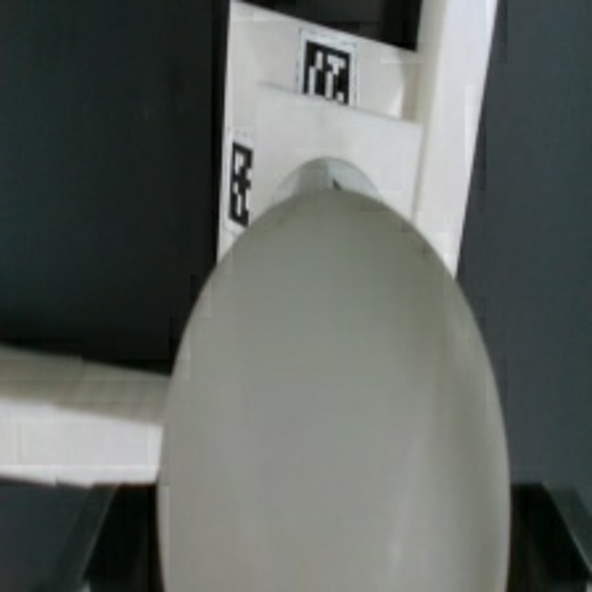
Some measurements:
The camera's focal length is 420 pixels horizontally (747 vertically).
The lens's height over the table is 20.2 centimetres.
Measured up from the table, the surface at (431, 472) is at 14.9 centimetres.
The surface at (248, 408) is 14.4 centimetres above the table.
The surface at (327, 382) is 14.5 centimetres above the table.
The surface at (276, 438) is 14.7 centimetres above the table.
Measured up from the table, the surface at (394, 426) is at 14.8 centimetres.
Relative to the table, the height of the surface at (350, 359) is 14.4 centimetres.
